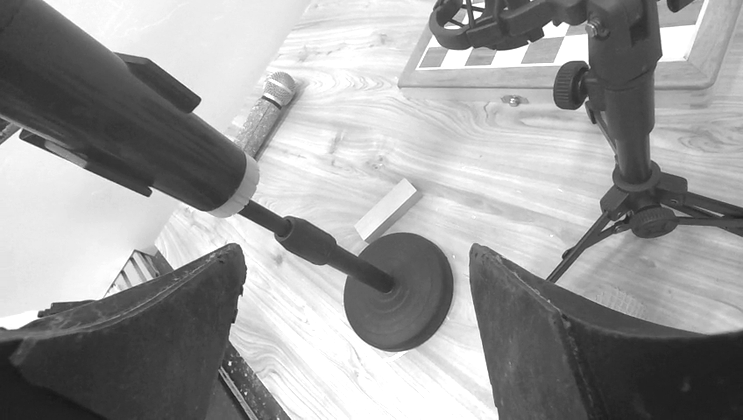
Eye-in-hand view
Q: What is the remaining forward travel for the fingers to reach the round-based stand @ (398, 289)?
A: Around 0.078 m forward.
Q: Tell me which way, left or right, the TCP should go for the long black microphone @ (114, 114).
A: Left, as far as I can tell.
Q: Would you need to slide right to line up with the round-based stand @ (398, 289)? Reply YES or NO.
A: YES
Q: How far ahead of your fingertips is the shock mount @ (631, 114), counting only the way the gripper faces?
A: That'd be 0.053 m.
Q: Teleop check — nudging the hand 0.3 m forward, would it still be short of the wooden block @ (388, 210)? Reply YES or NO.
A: NO
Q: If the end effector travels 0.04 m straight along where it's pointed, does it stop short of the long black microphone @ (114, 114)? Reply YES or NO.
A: NO
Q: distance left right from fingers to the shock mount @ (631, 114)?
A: Maybe 0.119 m right.
